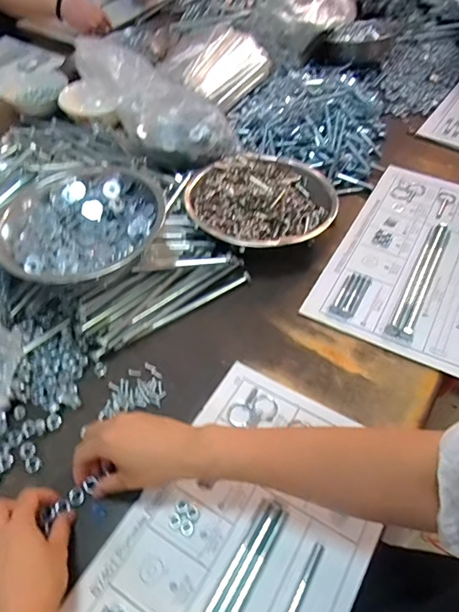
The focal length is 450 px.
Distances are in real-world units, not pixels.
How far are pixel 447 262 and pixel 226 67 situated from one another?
0.623 m

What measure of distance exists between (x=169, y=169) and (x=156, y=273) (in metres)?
0.258

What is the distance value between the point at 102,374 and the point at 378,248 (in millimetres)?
451

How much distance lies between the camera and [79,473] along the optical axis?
470mm

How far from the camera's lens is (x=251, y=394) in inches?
21.44

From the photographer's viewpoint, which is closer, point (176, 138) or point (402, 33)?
point (176, 138)

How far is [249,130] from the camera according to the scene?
88.0 centimetres

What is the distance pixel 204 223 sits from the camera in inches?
25.66

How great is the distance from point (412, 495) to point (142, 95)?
56.5 centimetres

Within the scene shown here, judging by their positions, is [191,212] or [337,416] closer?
[337,416]

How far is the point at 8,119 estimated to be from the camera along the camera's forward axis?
3.309 feet

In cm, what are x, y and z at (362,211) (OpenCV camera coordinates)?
(21.9, -15.5, 74.4)

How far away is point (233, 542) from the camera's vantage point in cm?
44.7

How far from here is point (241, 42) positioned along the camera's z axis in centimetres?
96.0

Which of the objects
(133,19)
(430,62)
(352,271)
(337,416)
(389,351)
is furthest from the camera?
(133,19)

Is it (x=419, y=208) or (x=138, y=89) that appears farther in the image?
(x=419, y=208)

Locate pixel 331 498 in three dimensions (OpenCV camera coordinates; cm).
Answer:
(8.8, 16.7, 38.9)

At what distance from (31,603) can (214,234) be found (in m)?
0.459

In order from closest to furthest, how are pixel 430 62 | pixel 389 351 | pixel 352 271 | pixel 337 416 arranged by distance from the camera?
pixel 337 416, pixel 389 351, pixel 352 271, pixel 430 62

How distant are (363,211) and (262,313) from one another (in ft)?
0.872

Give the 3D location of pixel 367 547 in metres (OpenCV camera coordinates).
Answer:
(0.135, 0.236, 0.440)

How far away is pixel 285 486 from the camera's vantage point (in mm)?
402

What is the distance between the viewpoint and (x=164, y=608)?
416 mm
